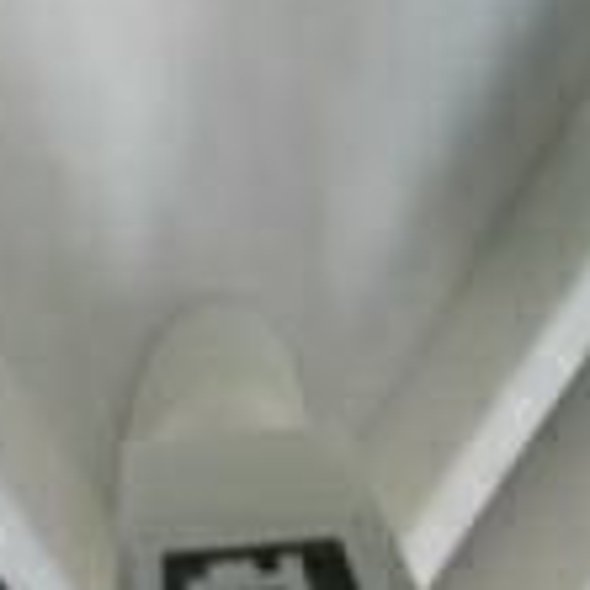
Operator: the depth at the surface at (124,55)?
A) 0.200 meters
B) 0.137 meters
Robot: B
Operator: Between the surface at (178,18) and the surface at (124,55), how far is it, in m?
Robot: 0.009 meters
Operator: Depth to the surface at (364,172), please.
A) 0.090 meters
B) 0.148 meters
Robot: B
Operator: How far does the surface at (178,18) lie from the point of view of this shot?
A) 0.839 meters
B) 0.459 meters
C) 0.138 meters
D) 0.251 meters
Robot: C
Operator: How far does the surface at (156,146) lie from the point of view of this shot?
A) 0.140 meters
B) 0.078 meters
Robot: A
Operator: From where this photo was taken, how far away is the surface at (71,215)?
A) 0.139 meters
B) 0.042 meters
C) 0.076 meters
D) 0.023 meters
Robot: A
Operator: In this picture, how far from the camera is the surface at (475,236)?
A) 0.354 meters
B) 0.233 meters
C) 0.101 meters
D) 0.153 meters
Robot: D
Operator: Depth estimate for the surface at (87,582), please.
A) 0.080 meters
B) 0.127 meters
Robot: B
